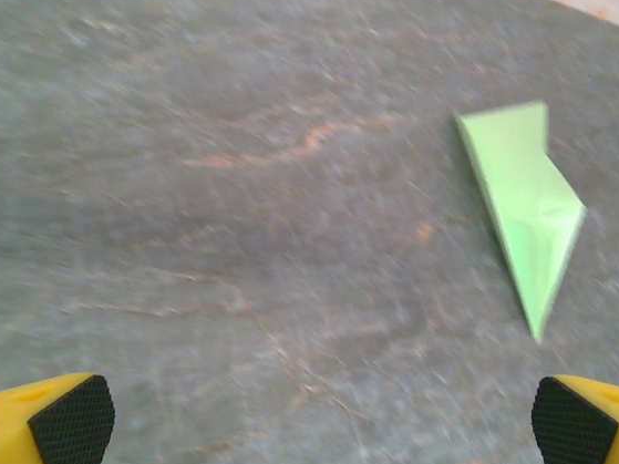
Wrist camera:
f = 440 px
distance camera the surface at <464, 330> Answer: From the viewpoint of this photo, the surface at <464, 330> is 324 mm away.
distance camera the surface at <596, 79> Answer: From the viewpoint of this photo, the surface at <596, 79> is 510 mm away.
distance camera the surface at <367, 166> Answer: From the viewpoint of this photo, the surface at <367, 166> is 346 mm away.
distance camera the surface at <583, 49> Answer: From the viewpoint of this photo, the surface at <583, 49> is 524 mm away.
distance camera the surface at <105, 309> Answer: From the viewpoint of this photo, the surface at <105, 309> is 248 mm away.
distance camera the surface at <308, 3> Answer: From the viewpoint of this photo, the surface at <308, 3> is 389 mm away.
